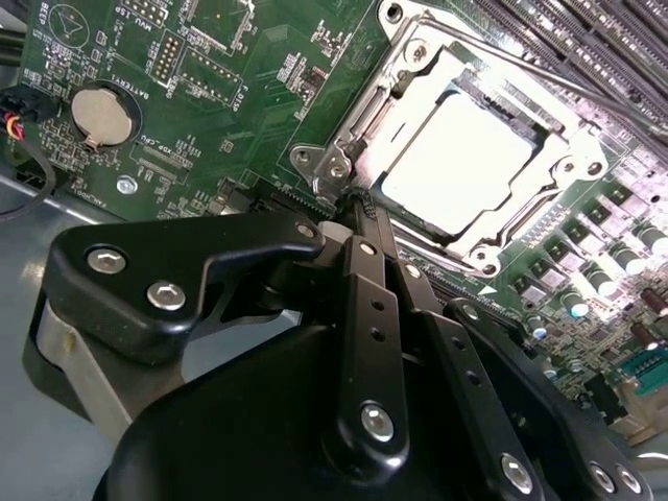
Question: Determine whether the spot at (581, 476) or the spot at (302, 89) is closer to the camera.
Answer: the spot at (581, 476)

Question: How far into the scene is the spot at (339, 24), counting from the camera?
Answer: 13cm

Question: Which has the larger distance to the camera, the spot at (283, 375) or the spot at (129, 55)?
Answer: the spot at (129, 55)

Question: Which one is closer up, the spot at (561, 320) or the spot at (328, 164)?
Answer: the spot at (328, 164)

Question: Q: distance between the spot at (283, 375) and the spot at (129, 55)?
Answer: 12cm

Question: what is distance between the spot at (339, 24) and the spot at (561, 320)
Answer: 17cm

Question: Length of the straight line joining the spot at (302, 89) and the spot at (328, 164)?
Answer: 3cm

